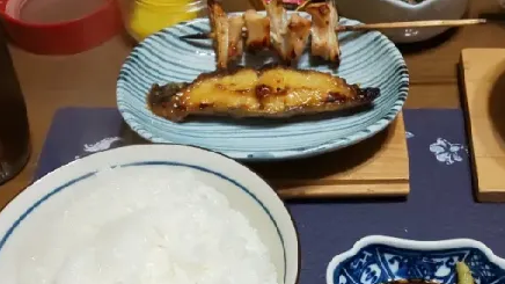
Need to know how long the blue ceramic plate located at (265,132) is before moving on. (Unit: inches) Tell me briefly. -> Roughly 6.1 inches at its longest.
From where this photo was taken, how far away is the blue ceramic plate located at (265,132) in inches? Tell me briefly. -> Somewhere near 17.8 inches.
